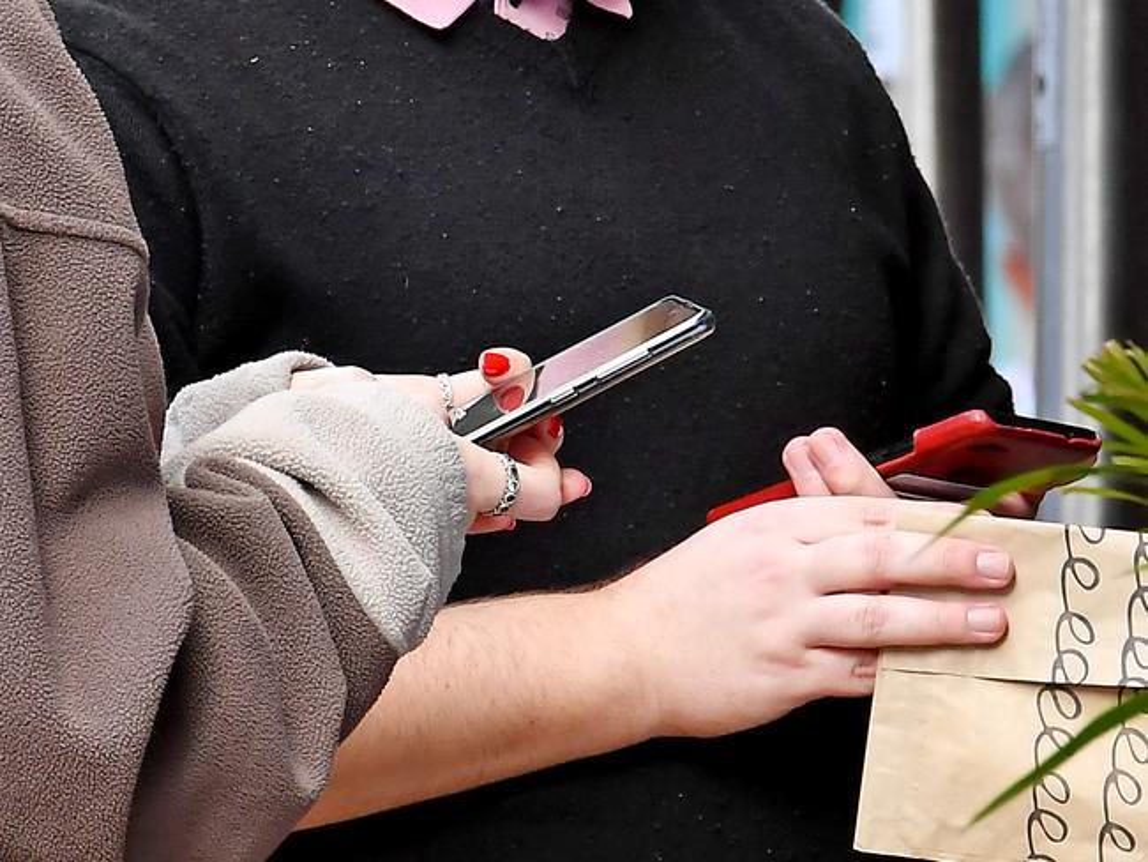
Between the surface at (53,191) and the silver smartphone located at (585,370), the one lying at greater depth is the silver smartphone located at (585,370).
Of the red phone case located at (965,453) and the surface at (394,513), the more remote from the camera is the red phone case located at (965,453).
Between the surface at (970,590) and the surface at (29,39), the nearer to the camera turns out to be the surface at (29,39).
